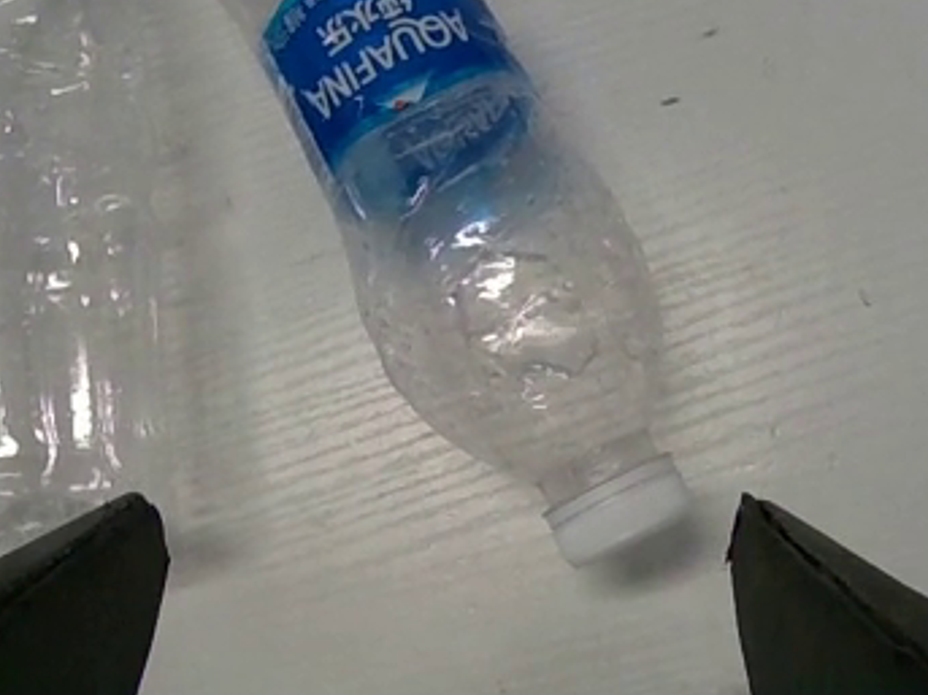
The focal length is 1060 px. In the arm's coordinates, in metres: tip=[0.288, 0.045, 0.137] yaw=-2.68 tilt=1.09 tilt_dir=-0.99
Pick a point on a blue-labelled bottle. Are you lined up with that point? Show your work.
Blue-labelled bottle: pixel (499, 269)
Spot straight below the gripper: (568, 564)
Gap right in the picture ≈ -0.008 m
Gap up in the picture ≈ 0.061 m
Picture right, in the arm's axes = (cos(yaw), sin(yaw)) = (cos(-2.68), sin(-2.68)) = (-0.895, -0.445)
Picture up, in the arm's axes = (-sin(yaw), cos(yaw)) = (0.445, -0.895)
Move = gap right × picture right + gap up × picture up = -0.008 × (-0.895, -0.445) + 0.061 × (0.445, -0.895) = (0.034, -0.051) m
New position = tip + move = (0.288, 0.045) + (0.034, -0.051) = (0.322, -0.006) m
Length of the move = √(0.034² + (-0.051)²) = 0.061 m
Lined up (within 0.02 m)? 0.061 ≥ 0.02, so no
